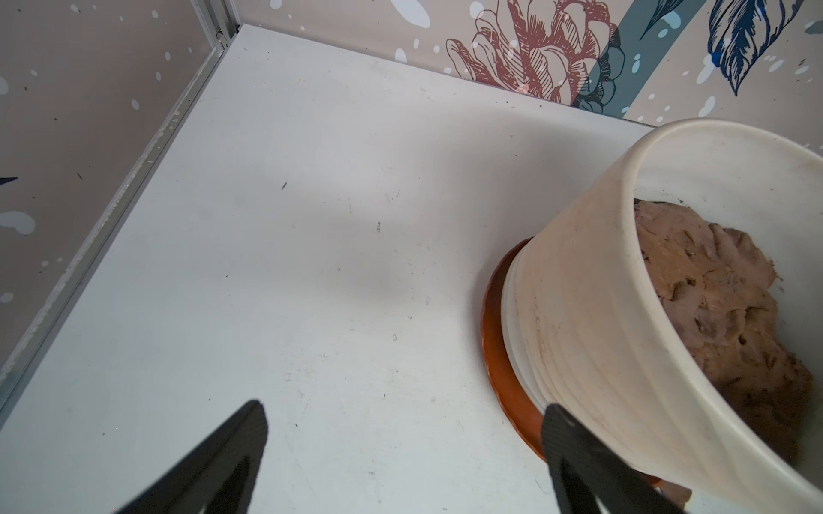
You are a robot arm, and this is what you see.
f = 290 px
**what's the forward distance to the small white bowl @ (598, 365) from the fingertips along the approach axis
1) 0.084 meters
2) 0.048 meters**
2

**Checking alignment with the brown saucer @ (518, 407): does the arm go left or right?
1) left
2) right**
2

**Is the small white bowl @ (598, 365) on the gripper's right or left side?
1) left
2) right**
2

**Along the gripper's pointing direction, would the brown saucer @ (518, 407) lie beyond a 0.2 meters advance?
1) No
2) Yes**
1

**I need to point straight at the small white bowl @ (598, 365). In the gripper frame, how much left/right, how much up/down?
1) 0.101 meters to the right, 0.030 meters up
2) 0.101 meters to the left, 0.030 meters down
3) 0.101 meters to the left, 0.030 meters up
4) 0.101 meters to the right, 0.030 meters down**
4

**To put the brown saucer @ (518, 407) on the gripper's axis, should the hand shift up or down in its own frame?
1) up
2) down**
2

